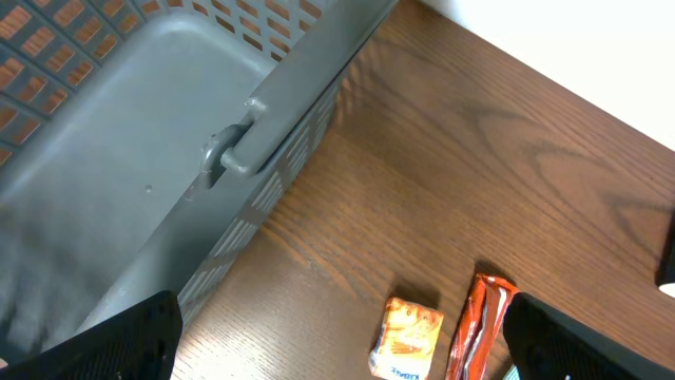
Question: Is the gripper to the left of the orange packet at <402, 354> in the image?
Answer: yes

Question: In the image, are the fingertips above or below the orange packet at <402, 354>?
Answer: The fingertips appear above the orange packet at <402, 354> in the image.

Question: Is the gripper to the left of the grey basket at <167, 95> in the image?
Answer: no

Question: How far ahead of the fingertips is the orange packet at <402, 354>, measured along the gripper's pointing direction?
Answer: Around 150 millimetres forward.

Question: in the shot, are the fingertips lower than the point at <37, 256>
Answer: Yes.

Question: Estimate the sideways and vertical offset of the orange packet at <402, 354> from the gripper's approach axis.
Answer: Move 59 millimetres right and 207 millimetres down.

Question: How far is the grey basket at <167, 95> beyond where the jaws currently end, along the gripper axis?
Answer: Around 276 millimetres forward.

